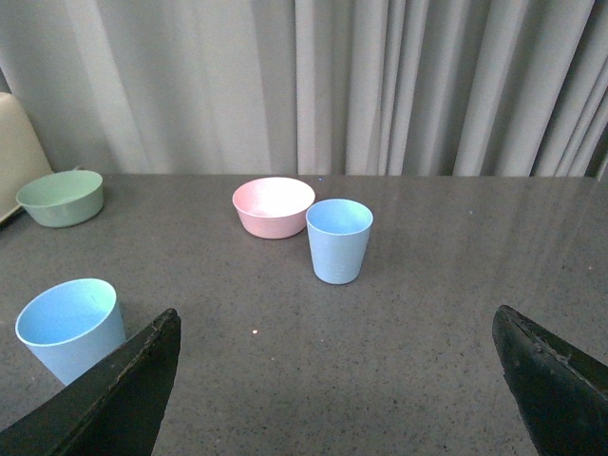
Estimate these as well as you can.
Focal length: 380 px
Prompt: Quick sanity check: is the cup seen at (338, 223) closer than 0.8 meters to the end effector tips?
A. Yes
B. No
Response: A

